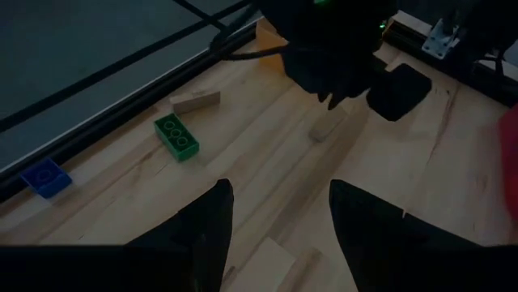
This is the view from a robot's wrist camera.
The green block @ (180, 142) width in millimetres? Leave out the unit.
33
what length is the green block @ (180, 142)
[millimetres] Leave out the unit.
68
